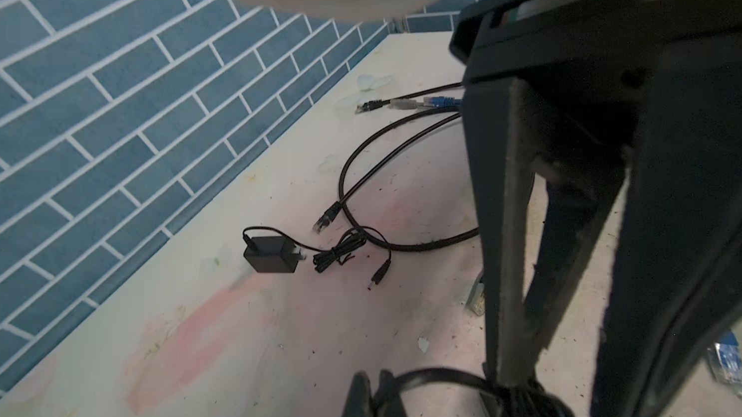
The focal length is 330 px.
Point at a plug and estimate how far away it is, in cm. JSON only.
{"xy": [272, 252], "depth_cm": 36.1}
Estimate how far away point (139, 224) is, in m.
0.492
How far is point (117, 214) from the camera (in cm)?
46.8
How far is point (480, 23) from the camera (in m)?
0.104
